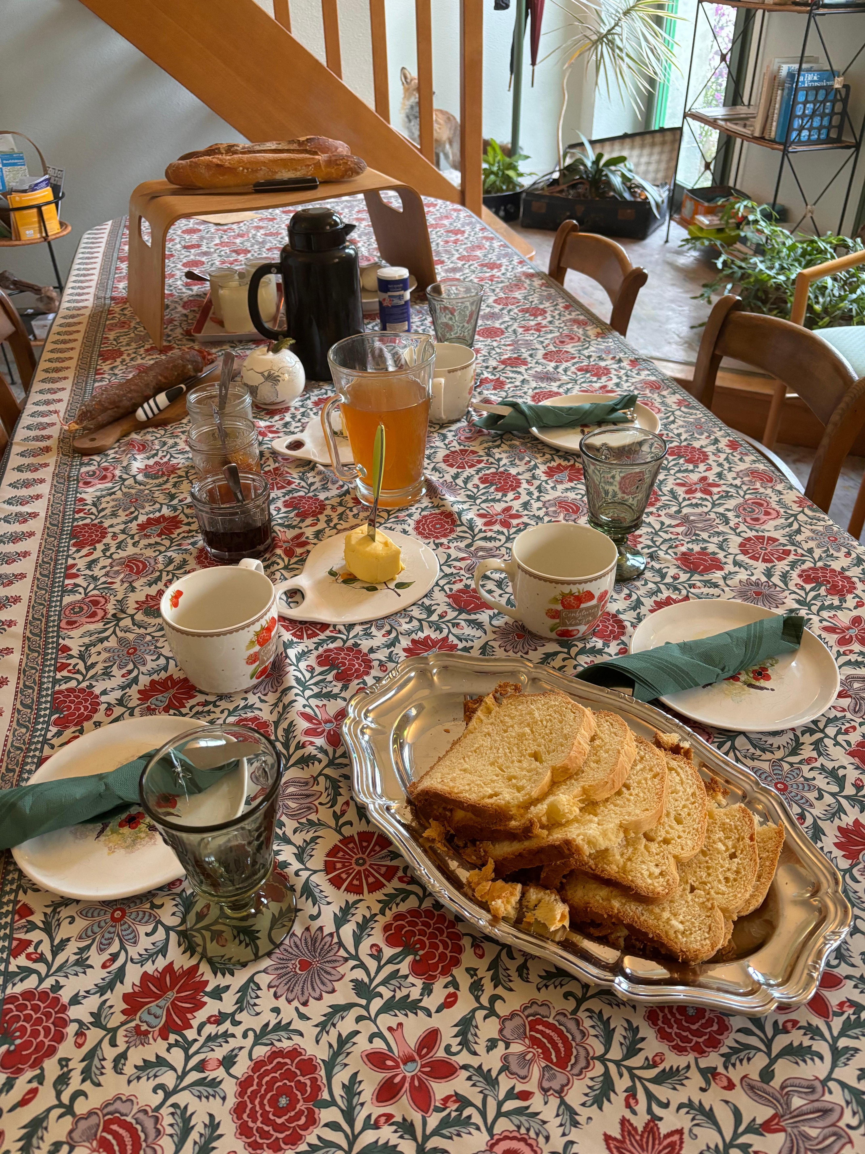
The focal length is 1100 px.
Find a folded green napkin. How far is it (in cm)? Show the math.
Pixel: (697, 658)
Edges: (581, 679), (800, 633)
Size in pixels = sqrt((800 - 581)**2 + (679 - 633)**2) = 224 px
Actual size ~ 18.8 cm
Distance from the camera = focal length * actual size / size in pixels = 1100 * 18.8 / 224 = 92.3 cm
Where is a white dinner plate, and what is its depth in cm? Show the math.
Pixel: (749, 694)
Edges: (640, 624), (827, 708)
Size in pixels = sqrt((827 - 640)**2 + (708 - 624)**2) = 205 px
Actual size ~ 17.3 cm
Distance from the camera = focal length * actual size / size in pixels = 1100 * 17.3 / 205 = 92.8 cm
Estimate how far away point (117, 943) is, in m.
0.758
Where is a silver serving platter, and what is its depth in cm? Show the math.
Pixel: (758, 937)
Edges: (350, 705), (820, 968)
Size in pixels = sqrt((820 - 350)**2 + (968 - 705)**2) = 539 px
Actual size ~ 37.7 cm
Distance from the camera = focal length * actual size / size in pixels = 1100 * 37.7 / 539 = 76.9 cm
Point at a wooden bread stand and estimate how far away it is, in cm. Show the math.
Pixel: (200, 201)
Edges: (130, 242), (426, 215)
Size in pixels = sqrt((426 - 130)**2 + (242 - 215)**2) = 297 px
Actual size ~ 44.5 cm
Distance from the camera = focal length * actual size / size in pixels = 1100 * 44.5 / 297 = 164.8 cm
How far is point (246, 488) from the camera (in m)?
1.100
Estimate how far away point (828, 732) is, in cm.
88.9
